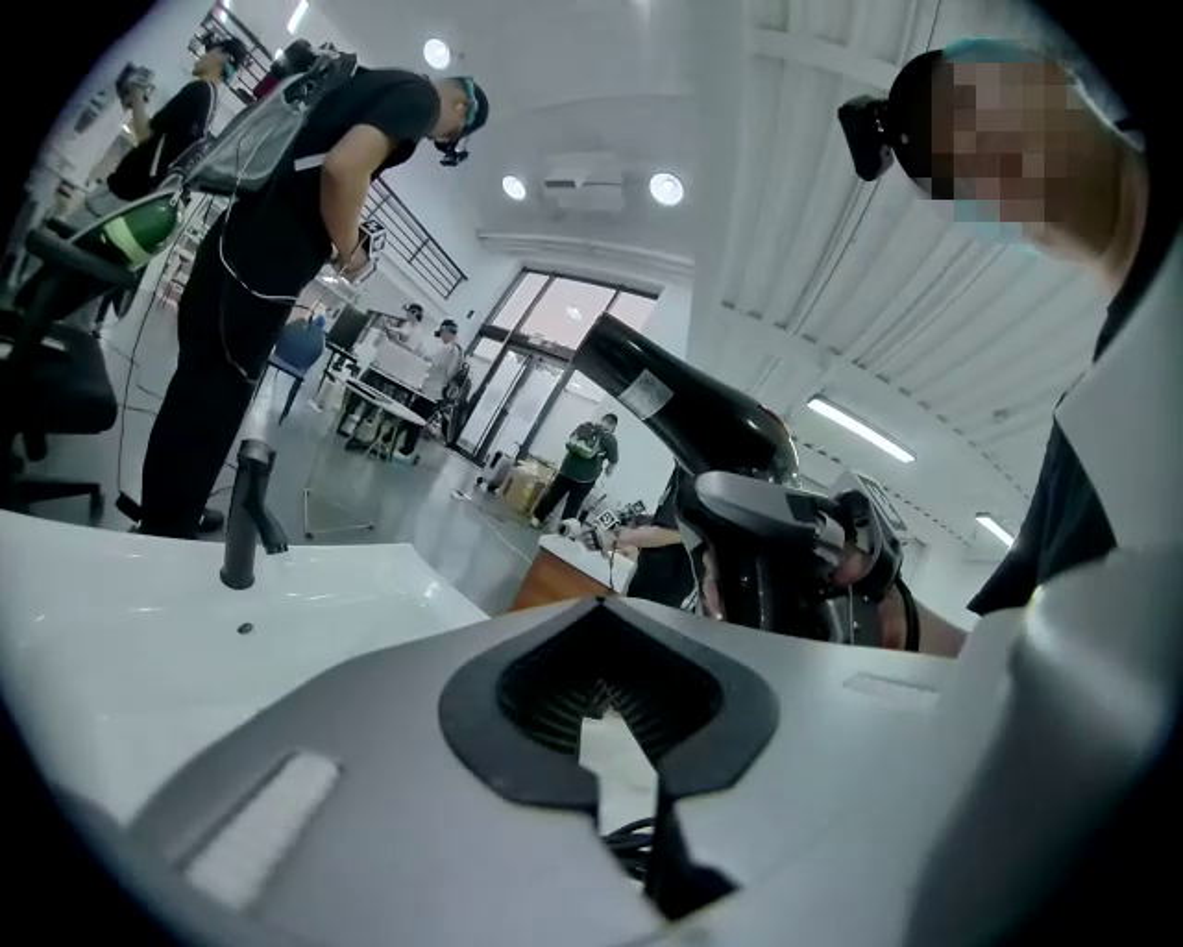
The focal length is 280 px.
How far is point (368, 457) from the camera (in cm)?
210.3
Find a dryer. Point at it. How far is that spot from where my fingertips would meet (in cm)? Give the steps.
Where the fingertips would meet: at (614, 592), depth ≈ 11.0 cm
Dryer: at (684, 417), depth ≈ 19.3 cm
Ahead = object depth - fingertip depth = 19.3 - 11.0 = 8.3 cm
Right of the fingertips ≈ 5.6 cm
Down from the fingertips ≈ -8.7 cm
Straight-line distance = √(ahead² + right² + down²) = √(8.3² + 5.6² + (-8.7)²) = 13.3 cm
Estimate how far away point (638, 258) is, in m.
4.022
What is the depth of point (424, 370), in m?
2.230
